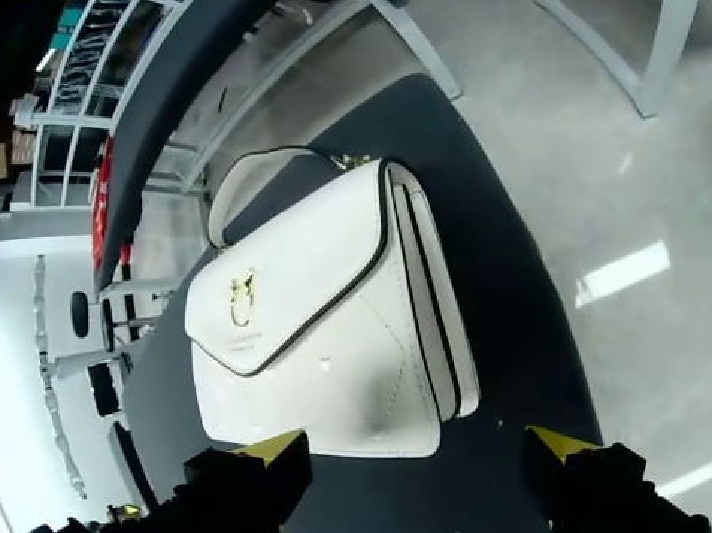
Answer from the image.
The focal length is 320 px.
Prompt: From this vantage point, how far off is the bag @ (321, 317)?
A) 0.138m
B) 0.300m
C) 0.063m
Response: A)

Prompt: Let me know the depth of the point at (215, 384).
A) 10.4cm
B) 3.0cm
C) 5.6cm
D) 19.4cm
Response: D)

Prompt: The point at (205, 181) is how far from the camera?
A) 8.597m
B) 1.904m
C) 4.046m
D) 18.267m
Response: B)

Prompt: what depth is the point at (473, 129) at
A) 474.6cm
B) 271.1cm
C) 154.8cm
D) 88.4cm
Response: D)

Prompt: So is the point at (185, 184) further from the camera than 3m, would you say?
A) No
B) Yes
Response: A)

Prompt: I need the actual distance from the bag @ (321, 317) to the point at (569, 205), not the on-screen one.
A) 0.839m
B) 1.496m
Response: A)

